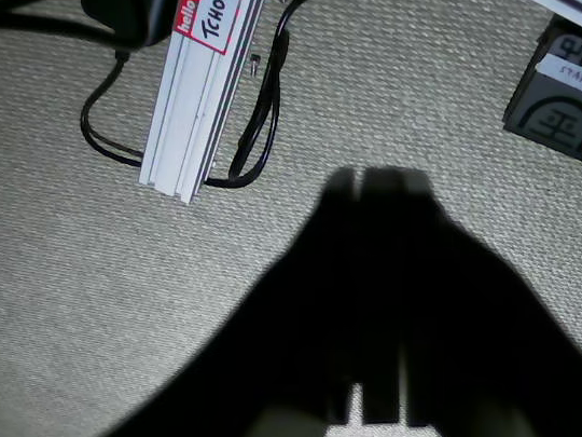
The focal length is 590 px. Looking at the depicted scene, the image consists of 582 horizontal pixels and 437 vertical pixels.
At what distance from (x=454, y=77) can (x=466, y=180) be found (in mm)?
120

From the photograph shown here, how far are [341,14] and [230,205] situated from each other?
0.891 ft

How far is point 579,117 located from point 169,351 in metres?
0.66

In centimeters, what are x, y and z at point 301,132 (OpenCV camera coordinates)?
(1.5, -9.5, 67.0)

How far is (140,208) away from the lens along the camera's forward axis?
0.79 m

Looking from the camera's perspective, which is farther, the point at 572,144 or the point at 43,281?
the point at 43,281

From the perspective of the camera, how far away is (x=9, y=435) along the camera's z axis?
1128mm

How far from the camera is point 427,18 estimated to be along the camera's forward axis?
570mm

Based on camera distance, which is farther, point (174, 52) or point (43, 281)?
point (43, 281)

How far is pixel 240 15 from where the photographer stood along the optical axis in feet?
1.82

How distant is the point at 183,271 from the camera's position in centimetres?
82.3

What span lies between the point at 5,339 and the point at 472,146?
768 millimetres

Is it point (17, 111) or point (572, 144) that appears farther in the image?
point (17, 111)

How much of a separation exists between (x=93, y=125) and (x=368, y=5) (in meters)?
0.35

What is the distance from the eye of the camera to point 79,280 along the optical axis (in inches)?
34.47

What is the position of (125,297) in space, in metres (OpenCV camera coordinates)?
(-0.225, 0.111, 0.874)

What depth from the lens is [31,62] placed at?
0.71 meters

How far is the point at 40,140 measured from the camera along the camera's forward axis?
2.523ft

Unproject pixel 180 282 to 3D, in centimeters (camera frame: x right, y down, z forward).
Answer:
(-14.4, 8.7, 83.4)

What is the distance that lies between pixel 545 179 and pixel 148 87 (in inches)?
17.70

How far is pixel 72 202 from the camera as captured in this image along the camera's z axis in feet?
2.64
